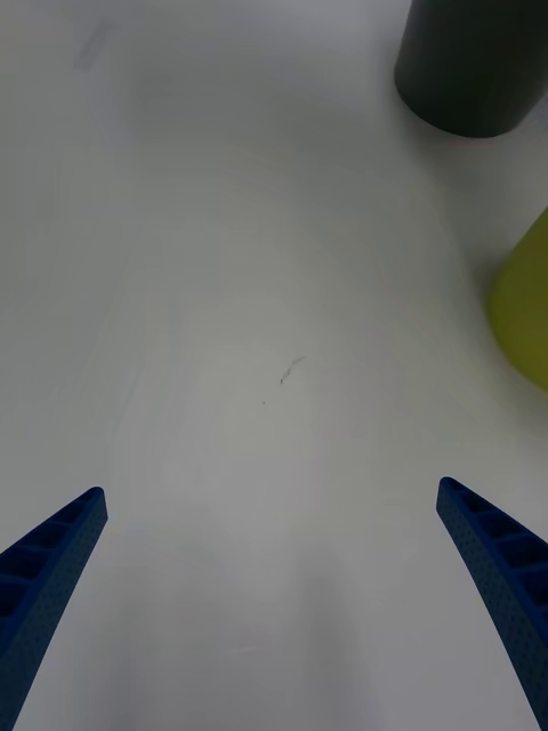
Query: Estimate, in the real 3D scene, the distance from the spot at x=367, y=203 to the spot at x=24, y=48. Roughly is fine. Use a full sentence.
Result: The estimated distance from the spot at x=24, y=48 to the spot at x=367, y=203 is 385 mm.
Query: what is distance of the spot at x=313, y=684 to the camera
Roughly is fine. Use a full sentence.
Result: Looking through the camera, the spot at x=313, y=684 is about 272 mm away.
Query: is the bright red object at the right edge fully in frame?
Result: No, the object at the right edge is yellow-green rather than red, and it's partly cut off.
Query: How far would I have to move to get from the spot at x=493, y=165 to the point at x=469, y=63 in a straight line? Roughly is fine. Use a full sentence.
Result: The spot at x=493, y=165 and the point at x=469, y=63 are 105 mm apart.
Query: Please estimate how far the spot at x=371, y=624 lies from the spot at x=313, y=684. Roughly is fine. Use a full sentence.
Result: The spot at x=313, y=684 lies at a distance from the spot at x=371, y=624 of about 52 mm.
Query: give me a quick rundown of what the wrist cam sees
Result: A pale, mostly bare surface with a few small dark marks near the middle. A dark rounded object is at the top right and a yellow-green one is cut off by the right edge. Two blue ribbed gripper fingers come in from the lower left and lower right.
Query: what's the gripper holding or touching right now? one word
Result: Nothing
